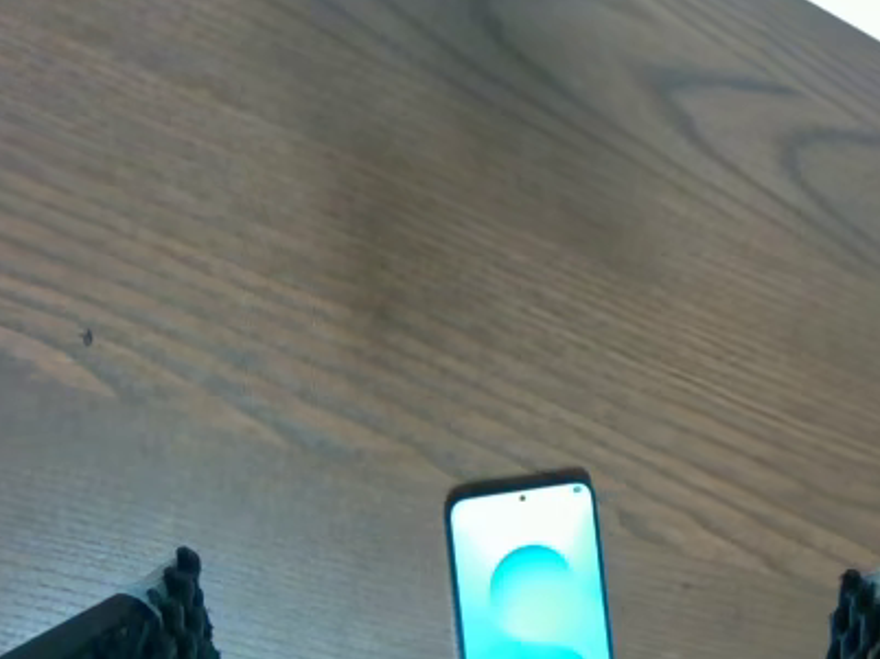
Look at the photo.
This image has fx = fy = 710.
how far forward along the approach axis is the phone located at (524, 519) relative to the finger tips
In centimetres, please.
~20.5 centimetres.
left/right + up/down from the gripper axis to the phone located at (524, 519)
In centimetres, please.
Left: 0.1 centimetres / down: 14.2 centimetres.
